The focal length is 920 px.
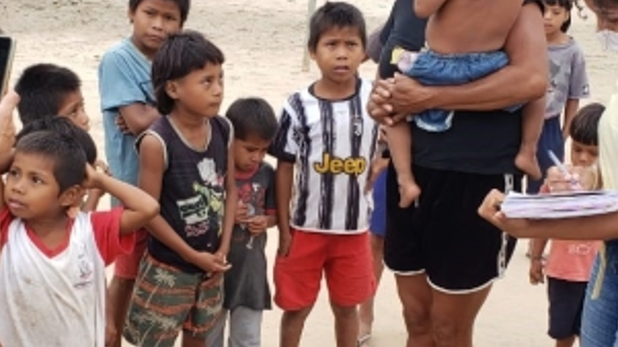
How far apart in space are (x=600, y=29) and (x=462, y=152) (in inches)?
24.1

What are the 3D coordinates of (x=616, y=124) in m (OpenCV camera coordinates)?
(0.81, -0.13, 2.48)

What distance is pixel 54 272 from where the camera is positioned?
8.67ft

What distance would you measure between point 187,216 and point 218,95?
1.54 ft

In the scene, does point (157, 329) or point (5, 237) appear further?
point (157, 329)

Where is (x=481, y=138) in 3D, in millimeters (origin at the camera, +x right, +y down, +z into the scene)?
(528, -105, 2877)

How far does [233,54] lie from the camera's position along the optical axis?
12981mm

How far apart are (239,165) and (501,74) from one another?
132cm

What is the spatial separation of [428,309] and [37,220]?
50.9 inches

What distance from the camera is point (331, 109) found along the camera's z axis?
3749mm

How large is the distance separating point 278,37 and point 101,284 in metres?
12.1

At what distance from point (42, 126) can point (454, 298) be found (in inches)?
54.4

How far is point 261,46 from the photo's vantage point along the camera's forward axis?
13840 millimetres

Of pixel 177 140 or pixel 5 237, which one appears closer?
pixel 5 237

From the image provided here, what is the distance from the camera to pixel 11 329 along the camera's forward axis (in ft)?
8.69

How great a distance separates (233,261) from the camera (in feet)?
12.5

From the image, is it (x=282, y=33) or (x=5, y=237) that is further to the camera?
(x=282, y=33)

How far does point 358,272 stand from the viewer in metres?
3.89

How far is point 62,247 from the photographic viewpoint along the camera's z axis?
271 centimetres

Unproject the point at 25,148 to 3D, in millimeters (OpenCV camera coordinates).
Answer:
(-820, -72, 2631)

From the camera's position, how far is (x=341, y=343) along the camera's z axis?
12.9 feet

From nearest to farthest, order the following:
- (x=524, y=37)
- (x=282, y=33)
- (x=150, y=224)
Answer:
(x=524, y=37), (x=150, y=224), (x=282, y=33)

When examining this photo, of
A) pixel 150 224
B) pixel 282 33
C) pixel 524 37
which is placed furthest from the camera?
pixel 282 33
